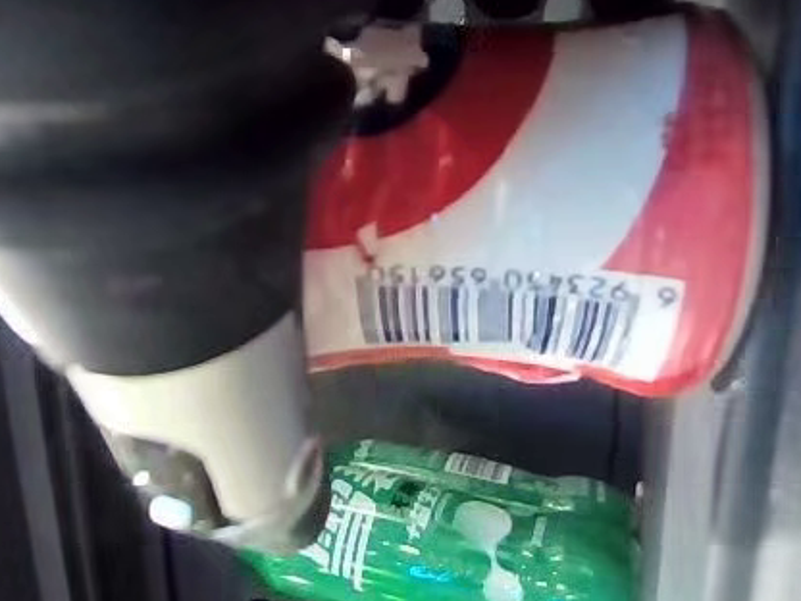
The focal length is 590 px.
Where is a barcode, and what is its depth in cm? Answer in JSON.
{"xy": [584, 330], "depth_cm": 8.5}
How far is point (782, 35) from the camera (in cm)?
7.6
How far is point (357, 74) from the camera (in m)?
0.08
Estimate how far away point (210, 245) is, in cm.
6.0
